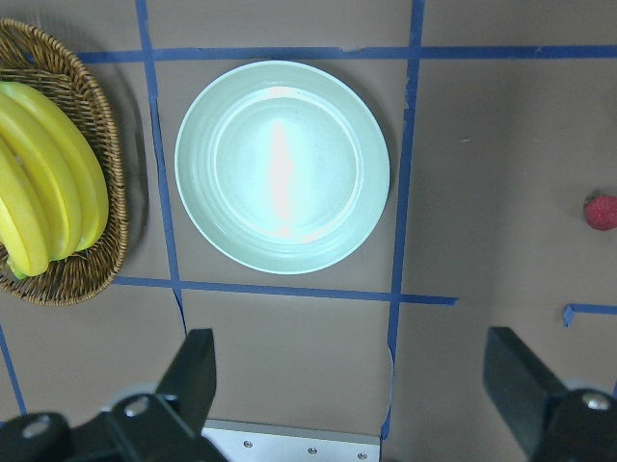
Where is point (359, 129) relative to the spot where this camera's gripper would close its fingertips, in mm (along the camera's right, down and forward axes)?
(26, -127, 235)

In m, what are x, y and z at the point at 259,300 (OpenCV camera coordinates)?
(-0.060, 0.077, 0.487)

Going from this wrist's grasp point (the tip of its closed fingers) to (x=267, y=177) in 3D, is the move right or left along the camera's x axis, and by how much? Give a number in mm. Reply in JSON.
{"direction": "left", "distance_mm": 57}

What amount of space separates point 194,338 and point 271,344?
384 millimetres

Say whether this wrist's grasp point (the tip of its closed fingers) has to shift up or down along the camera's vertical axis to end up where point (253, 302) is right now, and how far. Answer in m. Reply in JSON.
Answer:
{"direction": "down", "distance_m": 0.040}

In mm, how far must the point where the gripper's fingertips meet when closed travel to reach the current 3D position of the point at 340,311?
324

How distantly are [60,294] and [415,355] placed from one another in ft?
1.268

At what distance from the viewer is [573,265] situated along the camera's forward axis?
42.8 cm

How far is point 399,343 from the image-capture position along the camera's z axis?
48.4 centimetres

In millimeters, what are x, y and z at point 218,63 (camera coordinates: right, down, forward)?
(-87, -150, 403)

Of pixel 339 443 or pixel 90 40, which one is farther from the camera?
pixel 339 443

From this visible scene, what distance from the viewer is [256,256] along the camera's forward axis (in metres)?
0.445

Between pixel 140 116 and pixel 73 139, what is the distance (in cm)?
6.2

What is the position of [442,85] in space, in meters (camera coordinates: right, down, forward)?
(0.109, -0.124, 0.385)

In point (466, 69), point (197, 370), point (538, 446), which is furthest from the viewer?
point (466, 69)

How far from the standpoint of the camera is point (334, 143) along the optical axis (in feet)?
1.337

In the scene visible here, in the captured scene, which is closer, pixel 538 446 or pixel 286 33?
pixel 538 446

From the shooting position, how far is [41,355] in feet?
1.833

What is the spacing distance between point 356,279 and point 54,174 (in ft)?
0.957

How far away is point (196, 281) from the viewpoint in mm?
489

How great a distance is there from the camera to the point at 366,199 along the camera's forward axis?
0.416 m

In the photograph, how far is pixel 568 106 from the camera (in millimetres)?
379

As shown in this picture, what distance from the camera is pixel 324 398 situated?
1.723 feet

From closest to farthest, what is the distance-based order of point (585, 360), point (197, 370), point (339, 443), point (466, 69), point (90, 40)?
1. point (197, 370)
2. point (466, 69)
3. point (90, 40)
4. point (585, 360)
5. point (339, 443)

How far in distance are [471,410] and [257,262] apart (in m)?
0.294

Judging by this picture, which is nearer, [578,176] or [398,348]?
[578,176]

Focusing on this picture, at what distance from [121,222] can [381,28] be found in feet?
0.965
